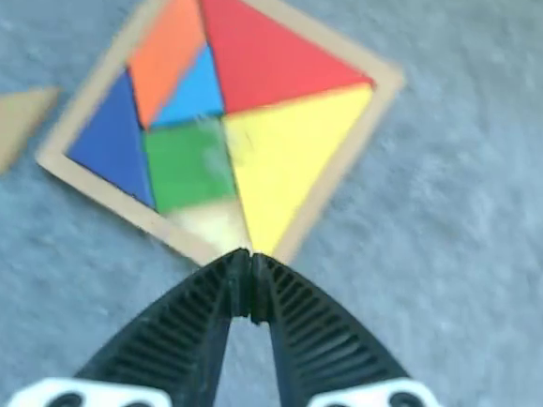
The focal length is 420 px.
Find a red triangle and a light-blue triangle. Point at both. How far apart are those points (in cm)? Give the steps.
Red triangle: at (268, 65), depth ≈ 18.7 cm
Light-blue triangle: at (195, 99), depth ≈ 18.6 cm
Difference in the image plane ≈ 3.6 cm
Depth difference = 18.7 − 18.6 = 0.1 cm
Total distance = √(difference in the image plane² + depth difference²) = √(3.6² + 0.1²) = 3.6 cm
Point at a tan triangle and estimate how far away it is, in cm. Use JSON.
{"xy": [14, 115], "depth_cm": 18.8}
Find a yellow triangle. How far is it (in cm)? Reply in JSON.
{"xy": [282, 143], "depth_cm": 18.5}
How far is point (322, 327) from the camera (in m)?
0.095
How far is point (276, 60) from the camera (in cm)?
18.7
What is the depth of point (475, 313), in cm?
18.9
